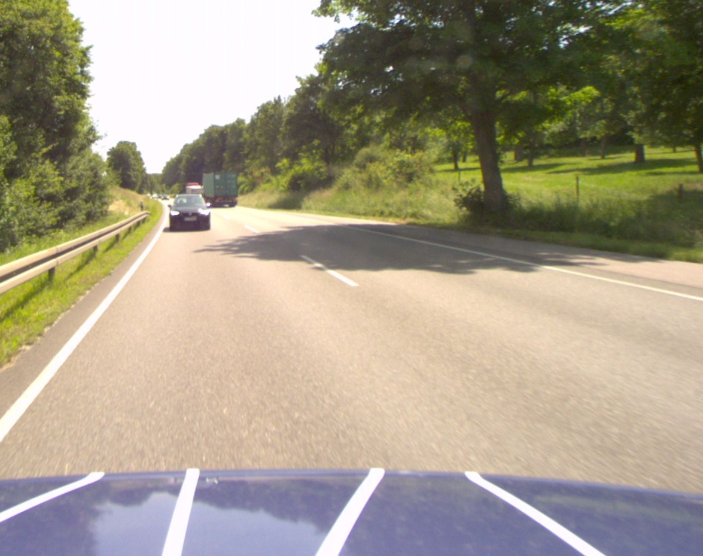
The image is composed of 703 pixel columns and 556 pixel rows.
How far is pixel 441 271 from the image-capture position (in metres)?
11.7

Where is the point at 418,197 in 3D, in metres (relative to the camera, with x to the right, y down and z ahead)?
(3.44, -4.64, 33.24)

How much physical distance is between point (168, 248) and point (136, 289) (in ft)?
22.9

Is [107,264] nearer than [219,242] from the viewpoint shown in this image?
Yes

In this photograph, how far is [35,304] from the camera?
709 cm

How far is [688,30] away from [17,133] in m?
24.8

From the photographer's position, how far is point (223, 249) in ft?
51.2

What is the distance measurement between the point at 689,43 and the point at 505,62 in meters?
8.87

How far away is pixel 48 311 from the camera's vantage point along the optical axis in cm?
694

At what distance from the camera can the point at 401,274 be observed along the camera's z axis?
11.5 meters

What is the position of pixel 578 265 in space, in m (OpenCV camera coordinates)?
(4.31, -0.36, 12.89)

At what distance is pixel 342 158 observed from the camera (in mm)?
53467

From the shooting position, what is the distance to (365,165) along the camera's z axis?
1888 inches

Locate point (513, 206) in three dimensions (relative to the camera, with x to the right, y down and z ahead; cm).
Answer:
(575, -286, 2324)

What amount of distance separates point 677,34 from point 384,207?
53.2 ft

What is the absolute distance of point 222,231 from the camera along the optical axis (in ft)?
75.4

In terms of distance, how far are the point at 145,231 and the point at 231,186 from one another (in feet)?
104

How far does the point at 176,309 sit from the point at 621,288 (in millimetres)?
6929

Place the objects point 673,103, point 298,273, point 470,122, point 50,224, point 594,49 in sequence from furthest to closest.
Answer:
point 673,103, point 470,122, point 594,49, point 50,224, point 298,273

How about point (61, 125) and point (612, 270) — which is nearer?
point (612, 270)

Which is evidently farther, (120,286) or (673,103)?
(673,103)

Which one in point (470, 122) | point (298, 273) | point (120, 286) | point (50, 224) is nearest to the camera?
point (120, 286)

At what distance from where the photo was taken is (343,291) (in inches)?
372
